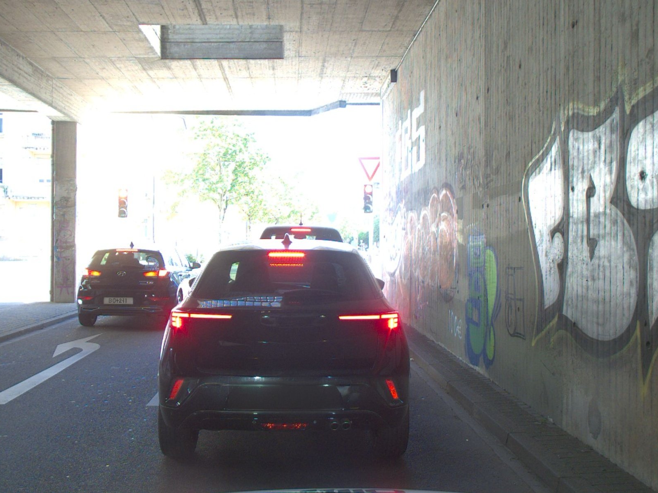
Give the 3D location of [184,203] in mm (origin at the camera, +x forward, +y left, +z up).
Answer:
(56569, 12400, 3539)

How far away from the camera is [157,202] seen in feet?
199

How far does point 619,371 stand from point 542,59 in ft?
9.04

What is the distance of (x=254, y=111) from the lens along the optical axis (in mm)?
17499

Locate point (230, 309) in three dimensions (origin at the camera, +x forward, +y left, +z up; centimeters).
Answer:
(434, 64, -39)

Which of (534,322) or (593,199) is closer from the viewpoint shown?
(593,199)

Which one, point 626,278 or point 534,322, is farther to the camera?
point 534,322

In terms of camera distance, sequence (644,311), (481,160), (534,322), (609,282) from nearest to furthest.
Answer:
(644,311)
(609,282)
(534,322)
(481,160)

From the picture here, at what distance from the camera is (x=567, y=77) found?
538cm

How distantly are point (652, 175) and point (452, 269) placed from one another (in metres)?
5.04

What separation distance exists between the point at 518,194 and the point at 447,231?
2923mm

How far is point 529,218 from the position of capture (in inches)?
245

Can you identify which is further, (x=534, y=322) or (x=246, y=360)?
(x=534, y=322)

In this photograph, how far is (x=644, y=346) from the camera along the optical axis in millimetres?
4231

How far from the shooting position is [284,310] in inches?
168

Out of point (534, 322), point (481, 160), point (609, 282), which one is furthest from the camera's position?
point (481, 160)

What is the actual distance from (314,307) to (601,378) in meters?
2.16

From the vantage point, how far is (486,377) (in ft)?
23.9

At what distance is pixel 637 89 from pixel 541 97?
1.67 metres

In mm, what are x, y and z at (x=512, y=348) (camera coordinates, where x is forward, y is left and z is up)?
(6661, -1831, -967)

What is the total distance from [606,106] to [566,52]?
2.87 ft

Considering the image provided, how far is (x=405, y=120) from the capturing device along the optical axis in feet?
41.6

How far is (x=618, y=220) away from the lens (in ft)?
14.9
